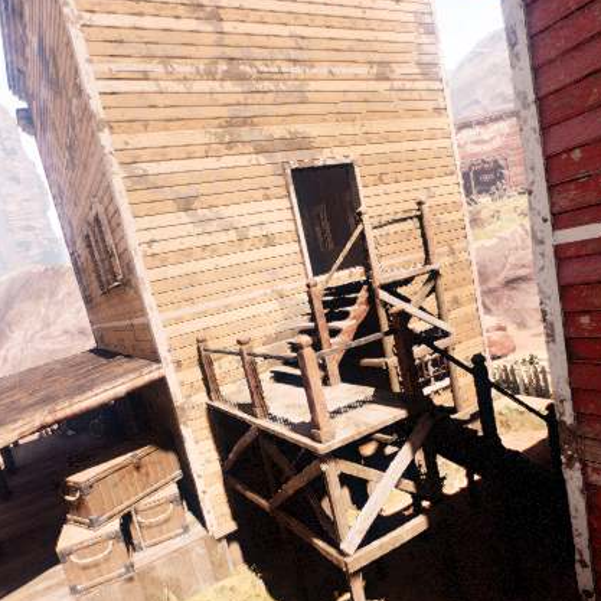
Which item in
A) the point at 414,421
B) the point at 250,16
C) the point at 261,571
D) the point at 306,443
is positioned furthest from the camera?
the point at 250,16

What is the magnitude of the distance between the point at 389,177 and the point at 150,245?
18.1 feet

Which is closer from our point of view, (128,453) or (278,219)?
(128,453)

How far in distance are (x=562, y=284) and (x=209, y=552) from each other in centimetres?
737

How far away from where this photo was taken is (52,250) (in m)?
81.1

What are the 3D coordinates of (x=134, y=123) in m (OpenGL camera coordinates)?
(-2.73, 2.85, -7.95)

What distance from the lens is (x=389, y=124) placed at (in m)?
10.7

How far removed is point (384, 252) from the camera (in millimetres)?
10384

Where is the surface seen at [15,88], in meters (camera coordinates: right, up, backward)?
(-8.86, 6.46, -15.12)

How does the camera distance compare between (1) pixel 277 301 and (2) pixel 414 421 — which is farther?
(1) pixel 277 301

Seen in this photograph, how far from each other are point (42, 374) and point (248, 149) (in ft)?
31.6

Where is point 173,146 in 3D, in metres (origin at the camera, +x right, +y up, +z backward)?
(-2.17, 2.58, -8.23)

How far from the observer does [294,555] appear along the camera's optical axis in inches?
251

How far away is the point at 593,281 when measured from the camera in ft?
11.6

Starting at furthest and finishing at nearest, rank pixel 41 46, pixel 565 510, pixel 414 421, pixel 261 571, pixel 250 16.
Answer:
pixel 41 46 → pixel 250 16 → pixel 261 571 → pixel 565 510 → pixel 414 421

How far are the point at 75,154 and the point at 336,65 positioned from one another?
5.71 m

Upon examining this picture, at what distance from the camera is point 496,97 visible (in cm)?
7221

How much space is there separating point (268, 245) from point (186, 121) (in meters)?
2.52

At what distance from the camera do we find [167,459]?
8552mm

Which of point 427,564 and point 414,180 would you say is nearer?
point 427,564

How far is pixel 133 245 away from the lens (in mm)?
7736

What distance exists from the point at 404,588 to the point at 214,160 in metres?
7.94

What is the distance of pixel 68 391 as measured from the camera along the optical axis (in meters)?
8.23
